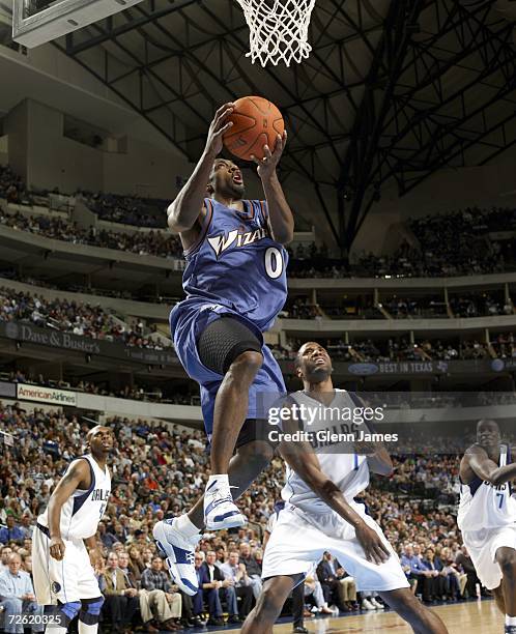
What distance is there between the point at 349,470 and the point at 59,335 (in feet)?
82.6

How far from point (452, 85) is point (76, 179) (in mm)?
16929

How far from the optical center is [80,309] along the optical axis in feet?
107

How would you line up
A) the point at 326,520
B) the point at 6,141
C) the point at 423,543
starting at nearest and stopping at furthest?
1. the point at 326,520
2. the point at 423,543
3. the point at 6,141

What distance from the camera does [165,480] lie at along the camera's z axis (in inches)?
779

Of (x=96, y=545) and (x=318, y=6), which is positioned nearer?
(x=96, y=545)

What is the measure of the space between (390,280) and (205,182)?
3613 centimetres

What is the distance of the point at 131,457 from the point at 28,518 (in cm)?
778

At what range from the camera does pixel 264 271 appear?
4531mm

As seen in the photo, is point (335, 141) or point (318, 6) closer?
point (318, 6)

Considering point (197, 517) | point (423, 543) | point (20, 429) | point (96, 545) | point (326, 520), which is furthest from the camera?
point (20, 429)

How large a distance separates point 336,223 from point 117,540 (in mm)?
31109

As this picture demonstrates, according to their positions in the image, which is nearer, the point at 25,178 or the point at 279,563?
the point at 279,563

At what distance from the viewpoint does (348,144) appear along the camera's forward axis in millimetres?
38969

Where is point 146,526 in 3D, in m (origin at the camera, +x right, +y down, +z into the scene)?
(-1.82, 3.43, 14.22)

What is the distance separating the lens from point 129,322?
34.4 m

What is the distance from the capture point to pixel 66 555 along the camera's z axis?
7492 millimetres

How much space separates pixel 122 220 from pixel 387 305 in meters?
12.8

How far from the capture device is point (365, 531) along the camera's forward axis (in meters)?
4.64

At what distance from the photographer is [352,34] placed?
3278 centimetres

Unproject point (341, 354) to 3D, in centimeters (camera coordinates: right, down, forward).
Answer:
(353, 160, 3672)

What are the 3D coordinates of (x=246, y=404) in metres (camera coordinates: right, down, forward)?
(-0.06, 0.41, 4.04)

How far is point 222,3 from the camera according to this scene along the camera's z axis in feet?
104
